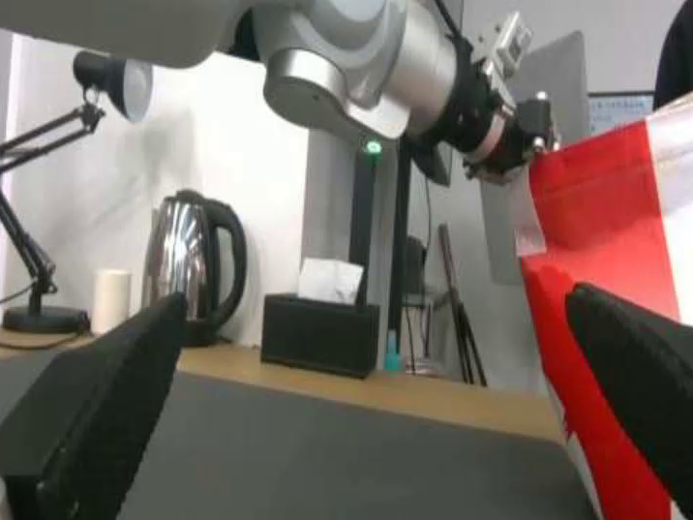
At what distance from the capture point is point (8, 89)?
116.3 centimetres

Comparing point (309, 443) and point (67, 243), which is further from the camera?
point (67, 243)

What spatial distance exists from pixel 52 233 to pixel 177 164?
0.374 meters

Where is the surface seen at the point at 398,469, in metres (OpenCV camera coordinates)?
(0.050, 0.153, 0.461)

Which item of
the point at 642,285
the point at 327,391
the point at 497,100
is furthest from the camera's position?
the point at 327,391

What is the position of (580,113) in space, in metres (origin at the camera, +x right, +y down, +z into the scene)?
(0.729, -0.342, 1.475)

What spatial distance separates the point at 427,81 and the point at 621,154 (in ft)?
0.473

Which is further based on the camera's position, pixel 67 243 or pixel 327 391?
pixel 67 243

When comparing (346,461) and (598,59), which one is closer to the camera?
(346,461)

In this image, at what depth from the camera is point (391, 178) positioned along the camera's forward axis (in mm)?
1364

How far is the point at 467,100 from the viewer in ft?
1.259

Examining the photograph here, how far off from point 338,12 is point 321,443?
33.4 cm

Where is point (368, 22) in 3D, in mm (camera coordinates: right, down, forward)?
(14, -117, 308)

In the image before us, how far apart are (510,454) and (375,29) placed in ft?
1.289

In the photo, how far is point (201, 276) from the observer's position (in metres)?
0.906

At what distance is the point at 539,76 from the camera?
1.565 metres

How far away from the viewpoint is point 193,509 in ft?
1.122

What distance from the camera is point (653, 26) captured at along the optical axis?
8.745ft

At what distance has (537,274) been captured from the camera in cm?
37.9

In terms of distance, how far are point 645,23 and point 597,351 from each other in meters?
3.209

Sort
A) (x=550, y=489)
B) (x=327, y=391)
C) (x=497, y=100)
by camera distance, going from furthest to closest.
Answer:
1. (x=327, y=391)
2. (x=550, y=489)
3. (x=497, y=100)

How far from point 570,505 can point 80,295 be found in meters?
1.088

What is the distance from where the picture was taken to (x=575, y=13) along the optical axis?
9.246 ft
